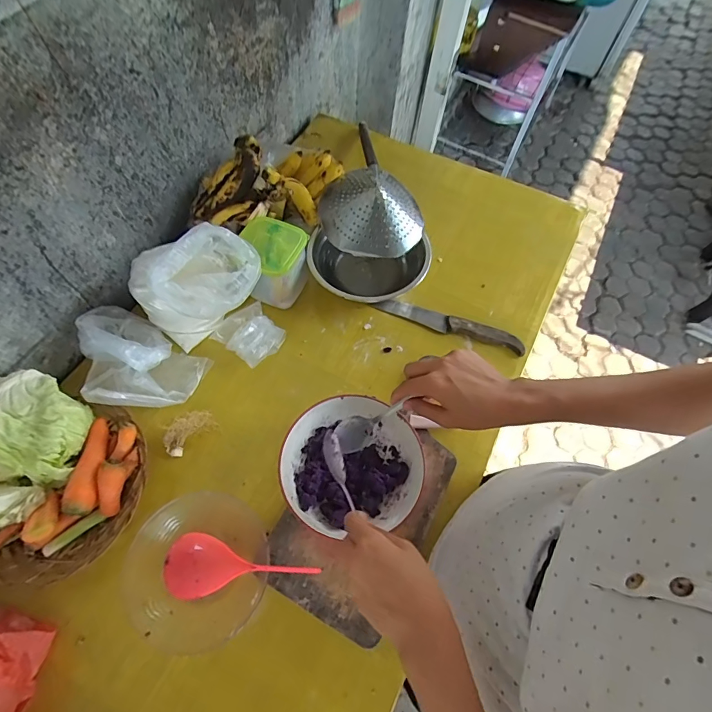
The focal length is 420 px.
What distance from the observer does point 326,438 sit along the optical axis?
46.0cm

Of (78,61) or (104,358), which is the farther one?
(104,358)

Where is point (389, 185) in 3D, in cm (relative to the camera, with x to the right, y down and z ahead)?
(5.3, -27.4, 66.9)

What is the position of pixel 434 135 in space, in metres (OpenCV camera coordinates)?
(0.235, -0.657, 1.241)

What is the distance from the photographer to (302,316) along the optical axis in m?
0.68

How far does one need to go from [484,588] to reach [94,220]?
631mm

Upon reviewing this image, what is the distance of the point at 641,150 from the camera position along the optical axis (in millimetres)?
2096

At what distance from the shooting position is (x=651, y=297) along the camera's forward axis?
1660mm

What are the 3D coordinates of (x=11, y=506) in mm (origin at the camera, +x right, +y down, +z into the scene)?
(-397, 173, 480)

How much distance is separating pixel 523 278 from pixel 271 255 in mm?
436

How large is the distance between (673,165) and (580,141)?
483mm

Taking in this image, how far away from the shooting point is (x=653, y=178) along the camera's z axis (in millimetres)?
2015

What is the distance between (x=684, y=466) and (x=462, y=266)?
1.802ft

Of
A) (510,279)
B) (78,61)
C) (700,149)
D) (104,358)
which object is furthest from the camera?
(700,149)

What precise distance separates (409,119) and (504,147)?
1.05 meters

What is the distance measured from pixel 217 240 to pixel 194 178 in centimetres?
20.4

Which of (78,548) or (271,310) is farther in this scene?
(271,310)

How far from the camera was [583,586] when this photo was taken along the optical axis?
0.861ft

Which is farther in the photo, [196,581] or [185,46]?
[185,46]

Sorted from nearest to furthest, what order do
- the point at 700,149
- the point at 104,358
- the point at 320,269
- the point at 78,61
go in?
the point at 78,61
the point at 104,358
the point at 320,269
the point at 700,149

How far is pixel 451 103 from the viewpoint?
1.90m

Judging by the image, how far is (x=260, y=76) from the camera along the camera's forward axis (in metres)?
0.72

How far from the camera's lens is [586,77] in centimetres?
226.3
